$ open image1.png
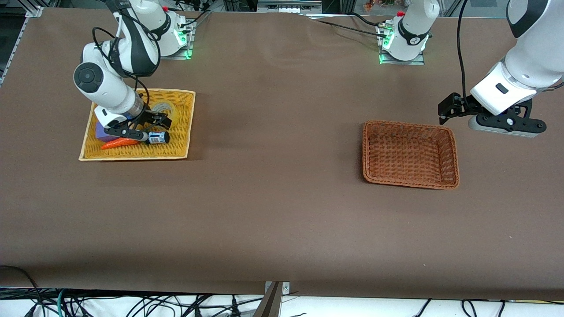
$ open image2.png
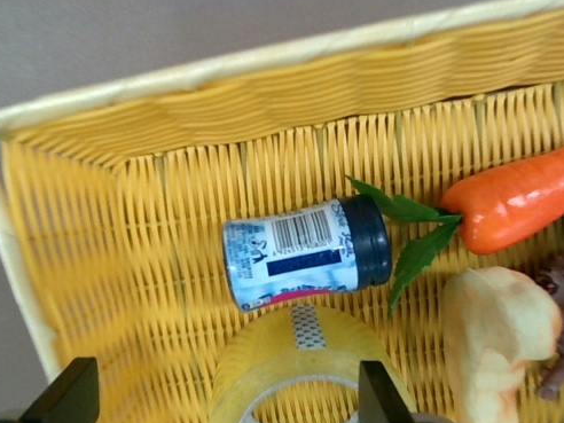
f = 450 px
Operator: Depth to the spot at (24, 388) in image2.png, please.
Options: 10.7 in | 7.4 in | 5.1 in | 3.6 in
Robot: 10.7 in
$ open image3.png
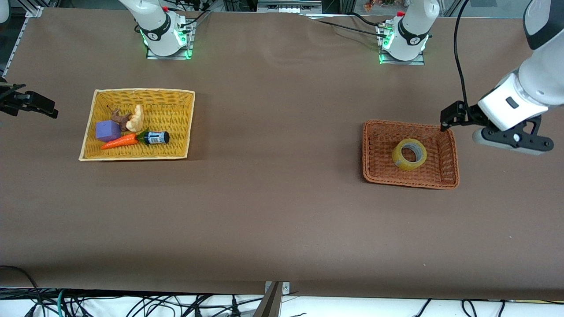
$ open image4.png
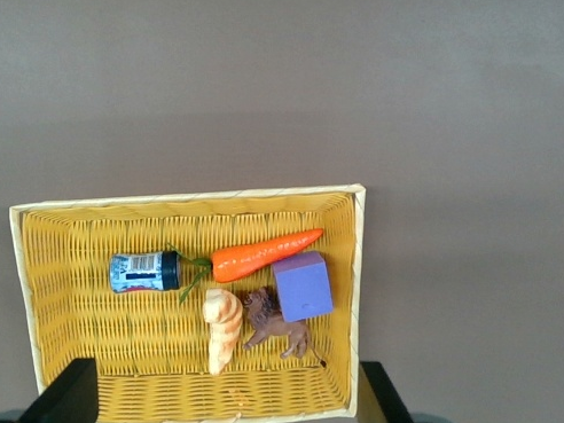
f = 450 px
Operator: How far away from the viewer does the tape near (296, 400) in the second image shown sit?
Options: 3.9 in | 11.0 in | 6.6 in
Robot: 11.0 in
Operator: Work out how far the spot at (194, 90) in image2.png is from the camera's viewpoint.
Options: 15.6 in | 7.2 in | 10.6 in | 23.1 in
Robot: 7.2 in
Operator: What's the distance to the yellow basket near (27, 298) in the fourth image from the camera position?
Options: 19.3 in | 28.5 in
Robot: 19.3 in
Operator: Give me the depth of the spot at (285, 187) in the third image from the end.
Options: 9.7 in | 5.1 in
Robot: 9.7 in
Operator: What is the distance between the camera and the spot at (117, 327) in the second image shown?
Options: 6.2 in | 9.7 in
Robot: 9.7 in
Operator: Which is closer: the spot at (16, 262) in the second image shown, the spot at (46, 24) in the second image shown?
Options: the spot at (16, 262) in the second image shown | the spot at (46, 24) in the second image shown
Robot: the spot at (16, 262) in the second image shown
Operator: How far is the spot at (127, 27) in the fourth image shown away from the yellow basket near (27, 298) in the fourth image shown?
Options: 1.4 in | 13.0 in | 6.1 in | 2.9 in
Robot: 13.0 in
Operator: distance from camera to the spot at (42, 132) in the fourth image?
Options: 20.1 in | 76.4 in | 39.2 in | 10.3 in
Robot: 20.1 in
